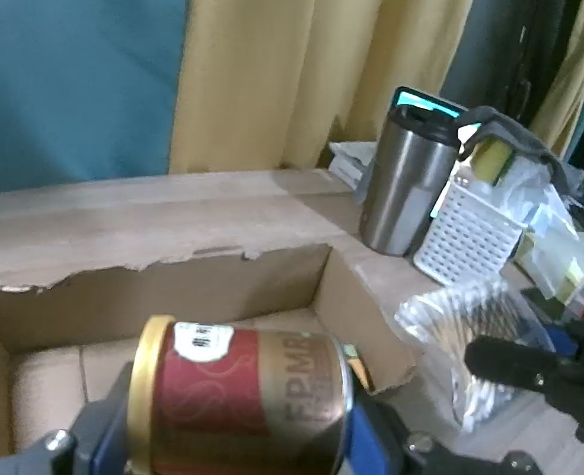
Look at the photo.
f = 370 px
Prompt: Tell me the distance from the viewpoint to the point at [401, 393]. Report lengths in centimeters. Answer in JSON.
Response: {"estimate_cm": 26.3}

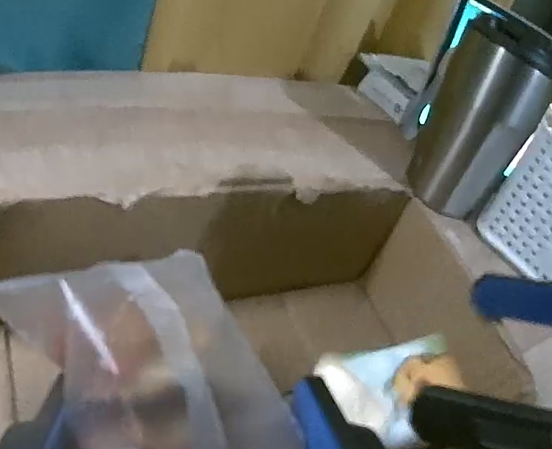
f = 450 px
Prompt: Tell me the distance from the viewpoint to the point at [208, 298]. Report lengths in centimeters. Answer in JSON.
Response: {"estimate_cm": 11.2}

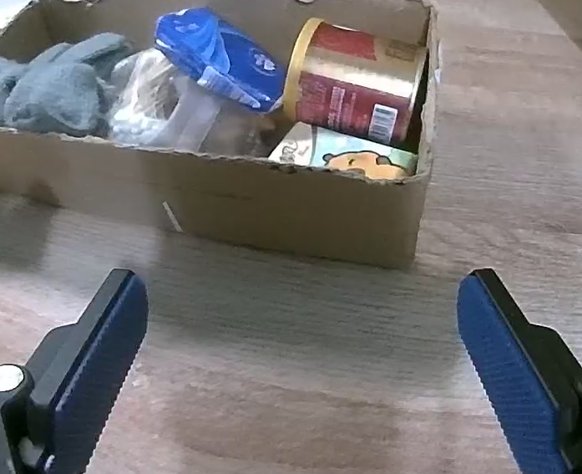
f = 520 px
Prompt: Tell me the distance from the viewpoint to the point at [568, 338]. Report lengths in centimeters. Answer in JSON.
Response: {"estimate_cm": 20.0}

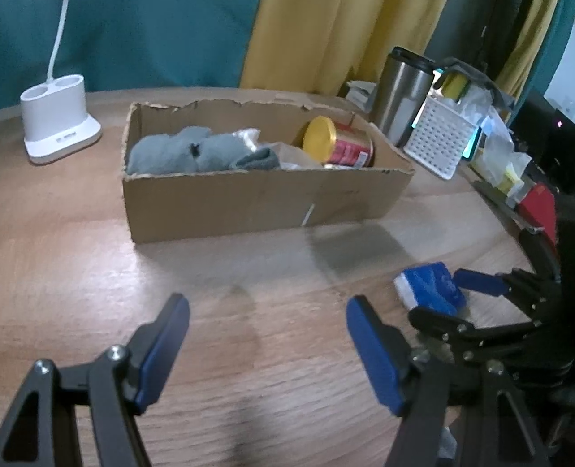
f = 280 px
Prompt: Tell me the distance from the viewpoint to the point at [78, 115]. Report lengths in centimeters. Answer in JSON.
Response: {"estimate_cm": 24.7}

